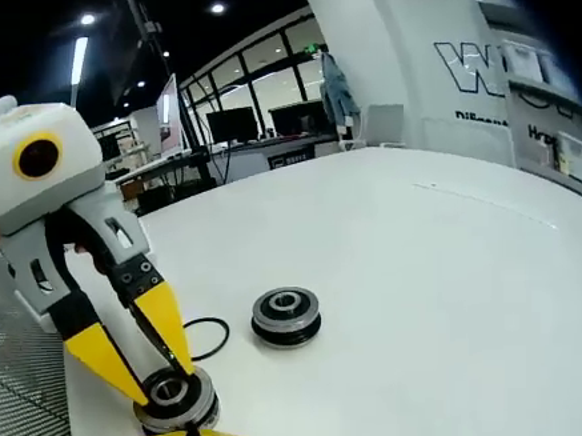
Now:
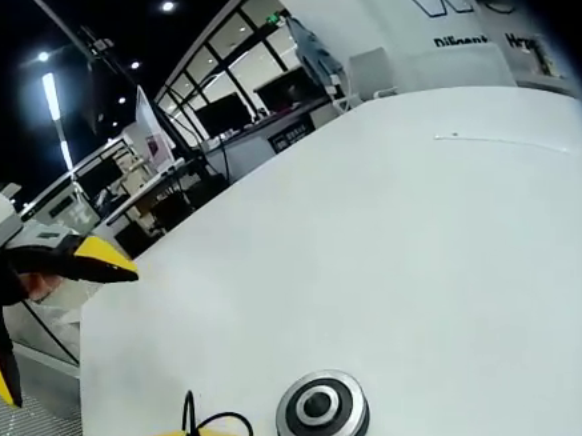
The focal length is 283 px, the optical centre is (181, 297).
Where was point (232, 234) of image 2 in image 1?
[222, 215]
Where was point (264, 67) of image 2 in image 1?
[285, 91]
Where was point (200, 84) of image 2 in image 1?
[219, 90]
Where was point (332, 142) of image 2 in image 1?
[326, 169]
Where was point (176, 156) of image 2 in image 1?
[185, 146]
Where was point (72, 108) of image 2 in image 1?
[93, 79]
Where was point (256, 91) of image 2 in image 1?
[270, 111]
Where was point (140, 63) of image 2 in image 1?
[169, 54]
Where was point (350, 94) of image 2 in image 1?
[359, 138]
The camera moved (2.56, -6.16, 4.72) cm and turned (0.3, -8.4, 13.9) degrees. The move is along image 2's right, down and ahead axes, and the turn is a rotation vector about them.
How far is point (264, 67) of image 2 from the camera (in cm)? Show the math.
Match in image 1: (285, 91)
Lens distortion: too large to triangulate
Estimated depth ≈ 263.1 cm
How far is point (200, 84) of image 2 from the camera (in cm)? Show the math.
Match in image 1: (219, 90)
Lens distortion: too large to triangulate
Estimated depth ≈ 355.6 cm
